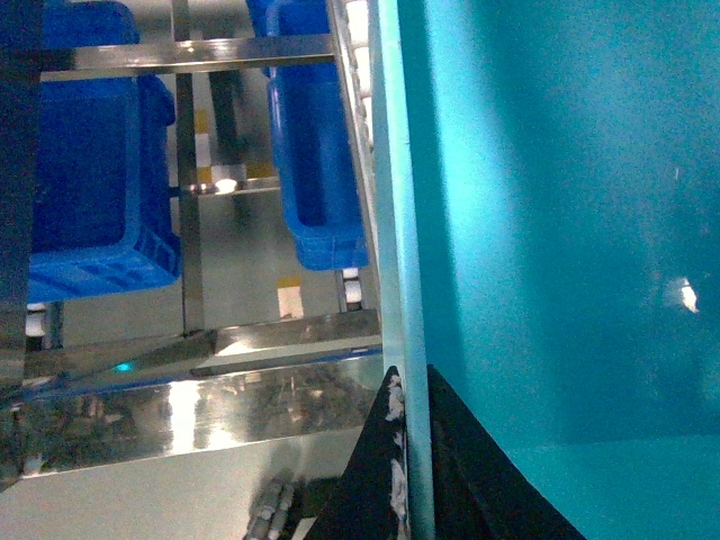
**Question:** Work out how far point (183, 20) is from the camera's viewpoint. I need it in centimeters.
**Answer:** 71.8 cm

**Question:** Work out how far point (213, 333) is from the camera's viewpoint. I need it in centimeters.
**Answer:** 63.0 cm

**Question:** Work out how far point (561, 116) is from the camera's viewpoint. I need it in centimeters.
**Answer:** 19.4 cm

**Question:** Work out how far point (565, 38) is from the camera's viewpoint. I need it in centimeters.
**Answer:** 19.7 cm

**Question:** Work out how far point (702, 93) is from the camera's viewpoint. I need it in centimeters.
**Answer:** 20.1 cm

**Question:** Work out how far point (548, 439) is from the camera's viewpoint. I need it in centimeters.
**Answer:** 17.5 cm

